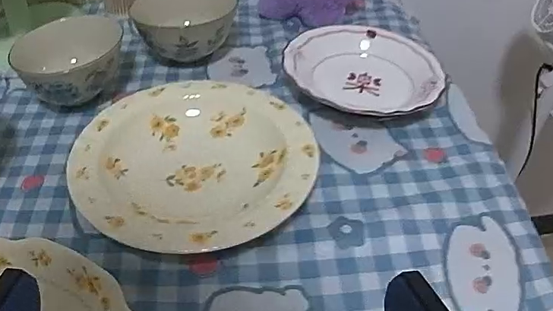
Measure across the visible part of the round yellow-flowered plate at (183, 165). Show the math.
True size ~ 20.3 cm
Edge pixels: (67, 167), (317, 167)
Size in the image = 317 - 67 = 250 px
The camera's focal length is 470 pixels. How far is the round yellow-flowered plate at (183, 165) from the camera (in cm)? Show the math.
Distance = focal length * true size / size in the image = 470 * 20.3 / 250 = 38.2 cm
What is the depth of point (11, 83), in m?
0.551
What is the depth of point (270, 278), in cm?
32.4
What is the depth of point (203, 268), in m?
0.335
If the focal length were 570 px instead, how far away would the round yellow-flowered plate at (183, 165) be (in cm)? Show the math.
Distance = focal length * true size / size in the image = 570 * 20.3 / 250 = 46.3 cm
